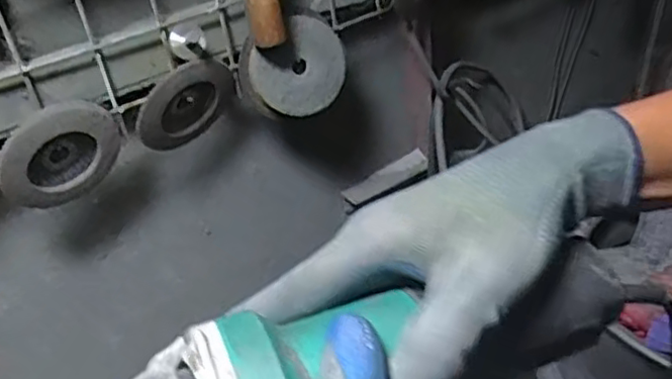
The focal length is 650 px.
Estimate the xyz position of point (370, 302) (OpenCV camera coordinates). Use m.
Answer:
(0.016, 0.052, 0.297)

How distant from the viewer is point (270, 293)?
297mm

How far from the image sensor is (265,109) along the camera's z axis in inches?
23.33

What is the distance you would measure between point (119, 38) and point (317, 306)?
318 mm

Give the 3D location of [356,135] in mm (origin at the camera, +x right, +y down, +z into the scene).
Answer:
(25, -67, 810)

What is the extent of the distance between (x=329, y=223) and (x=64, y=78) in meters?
0.35

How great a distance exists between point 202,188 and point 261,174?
0.216ft

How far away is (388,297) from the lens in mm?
295

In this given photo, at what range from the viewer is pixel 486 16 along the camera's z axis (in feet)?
2.69

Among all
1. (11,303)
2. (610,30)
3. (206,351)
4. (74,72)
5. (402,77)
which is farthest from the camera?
(610,30)

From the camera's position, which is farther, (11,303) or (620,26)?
(620,26)

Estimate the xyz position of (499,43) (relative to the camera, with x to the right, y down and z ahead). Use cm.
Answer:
(22.8, -20.2, 90.2)

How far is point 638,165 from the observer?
30.5cm

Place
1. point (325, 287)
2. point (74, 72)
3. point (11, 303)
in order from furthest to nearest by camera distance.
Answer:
point (11, 303), point (74, 72), point (325, 287)

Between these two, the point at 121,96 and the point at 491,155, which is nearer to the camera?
the point at 491,155

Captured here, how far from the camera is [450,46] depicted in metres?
0.85

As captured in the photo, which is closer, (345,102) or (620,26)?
(345,102)

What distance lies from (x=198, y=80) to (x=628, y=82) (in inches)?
34.42

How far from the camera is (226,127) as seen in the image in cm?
64.3

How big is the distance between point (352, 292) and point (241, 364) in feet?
0.20

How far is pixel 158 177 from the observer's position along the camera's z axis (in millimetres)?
629

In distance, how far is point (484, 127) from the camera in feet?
2.63

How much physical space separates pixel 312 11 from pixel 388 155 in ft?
0.97
